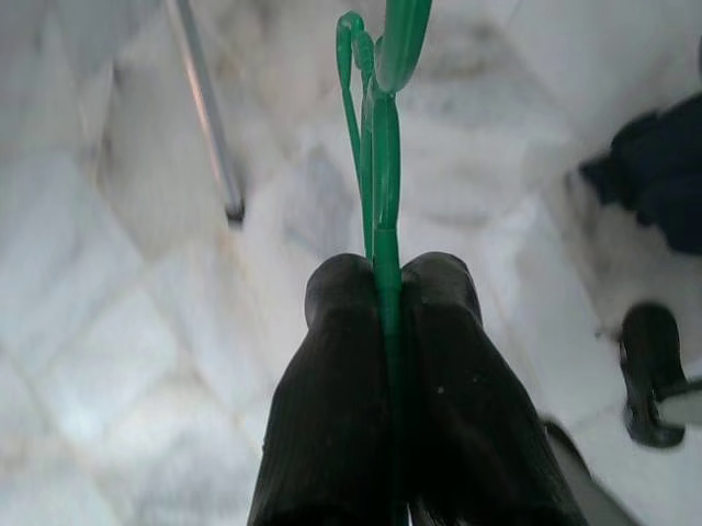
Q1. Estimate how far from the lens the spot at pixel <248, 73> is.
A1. 67.5 centimeters

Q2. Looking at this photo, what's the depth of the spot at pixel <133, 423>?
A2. 67.3 centimeters

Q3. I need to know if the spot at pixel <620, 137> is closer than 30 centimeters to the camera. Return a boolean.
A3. false

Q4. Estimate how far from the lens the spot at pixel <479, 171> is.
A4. 63.2 centimeters

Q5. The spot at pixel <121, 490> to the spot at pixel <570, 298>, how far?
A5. 72.8 centimeters

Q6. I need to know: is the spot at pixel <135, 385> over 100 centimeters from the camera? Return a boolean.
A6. false

